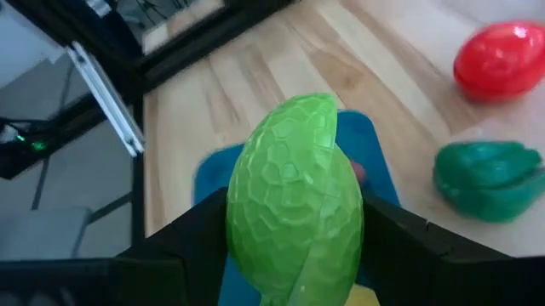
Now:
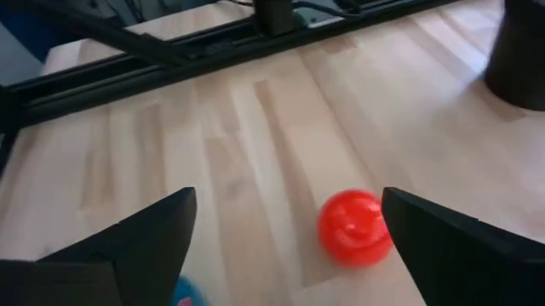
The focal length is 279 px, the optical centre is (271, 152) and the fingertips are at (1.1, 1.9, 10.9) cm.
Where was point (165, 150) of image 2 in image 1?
[272, 72]
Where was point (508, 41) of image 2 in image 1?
out of view
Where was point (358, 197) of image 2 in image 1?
[499, 28]
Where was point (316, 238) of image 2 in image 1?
[452, 92]
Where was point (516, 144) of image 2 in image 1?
out of view
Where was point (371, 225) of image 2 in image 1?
[522, 50]
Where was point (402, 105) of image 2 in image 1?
out of view
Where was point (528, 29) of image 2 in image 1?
out of view
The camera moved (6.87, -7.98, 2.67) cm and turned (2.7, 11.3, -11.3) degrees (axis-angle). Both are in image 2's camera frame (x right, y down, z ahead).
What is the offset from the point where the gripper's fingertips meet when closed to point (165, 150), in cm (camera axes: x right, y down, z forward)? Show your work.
Same point in image 1: (272, 72)
Lens distortion: small
Corrected for the turn = (272, 72) rotated by (-2.7, -11.3, 11.3) degrees = (232, 81)
Parallax in y = 81 − 150 = -69 px
Pixels from centre = 81 − 152 = -71 px
Depth = (focal length × move down − pixels from centre × move ahead) ÷ parallax = (279 × (-7.98) − (-71) × 2.67) ÷ (-69) = (-2226.42 − (-189.57)) ÷ (-69) = -2036.85 ÷ (-69) = 29.5 cm
Right of the camera = (x − centre x) × depth ÷ focal length = (165 − 271) × 29.5 ÷ 279 = -11.2 cm
Down from the camera = (y − centre y) × depth ÷ focal length = (150 − 152) × 29.5 ÷ 279 = -0.2 cm
From the fingertips = (right, down, depth) − fingertips = (-11.2, -0.2, 29.5) − (1.1, 1.9, 10.9) = (-12.3, -2.1, 18.6) cm
If I closed now, would that point be between the fingertips? no
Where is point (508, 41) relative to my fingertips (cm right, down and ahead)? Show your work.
Same point in image 1: out of view, so can't triangulate
Depth by eye ≈ 24.2 cm
Right of the camera ≈ 20.9 cm
Down from the camera ≈ -9.8 cm
From the fingertips = (right, down, depth) − fingertips = (20.9, -9.8, 24.2) − (1.1, 1.9, 10.9) = (19.8, -11.7, 13.3) cm
If I closed now, would that point be between the fingertips? no
